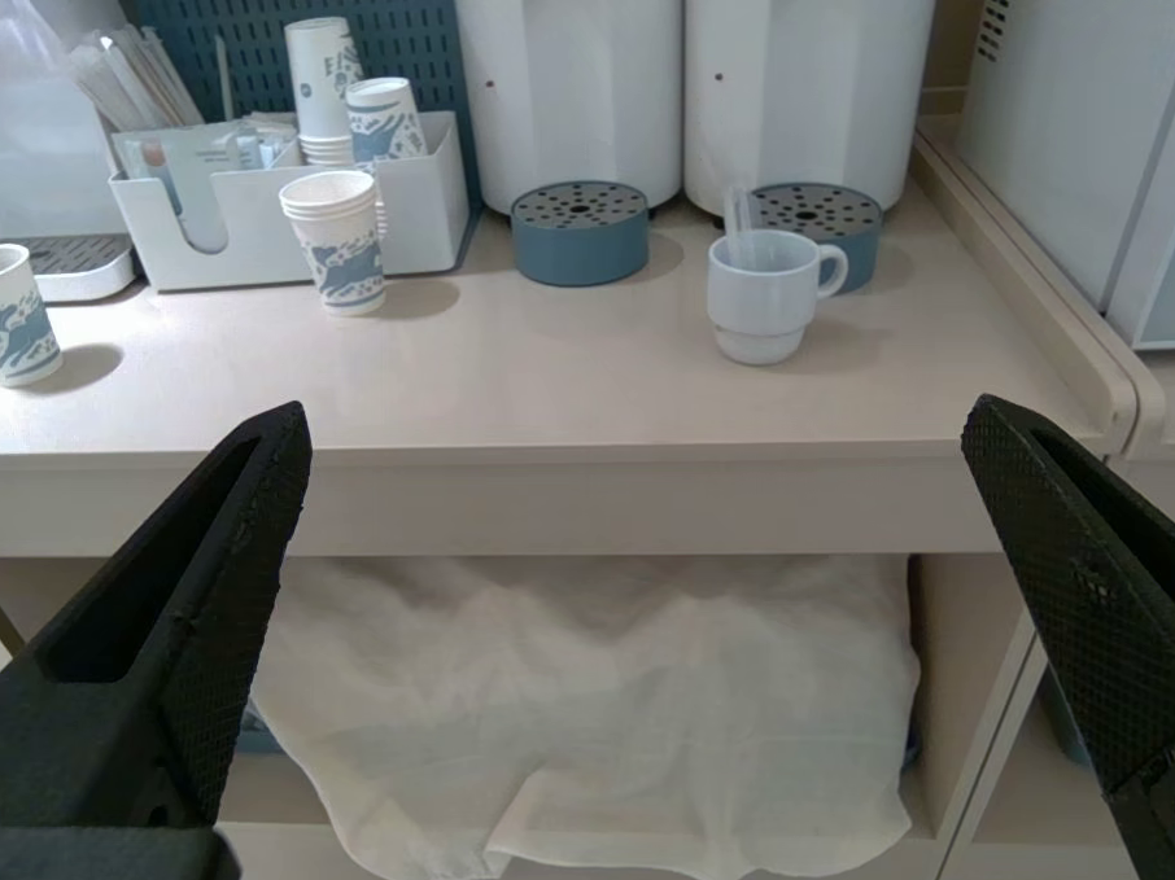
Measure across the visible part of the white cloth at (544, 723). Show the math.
Actual span ~ 64.3 cm
Edges: (269, 724), (908, 722)
Apparent span = sqrt((908 - 269)**2 + (724 - 722)**2) = 639 px
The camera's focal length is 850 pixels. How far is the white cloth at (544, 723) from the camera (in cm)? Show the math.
Distance from the camera = focal length * actual span / apparent span = 850 * 64.3 / 639 = 85.5 cm
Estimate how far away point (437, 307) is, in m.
0.705
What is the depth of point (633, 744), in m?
0.835
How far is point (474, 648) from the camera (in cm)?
83.9
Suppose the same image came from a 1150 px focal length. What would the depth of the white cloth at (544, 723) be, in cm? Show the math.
Distance from the camera = focal length * actual span / apparent span = 1150 * 64.3 / 639 = 115.7 cm
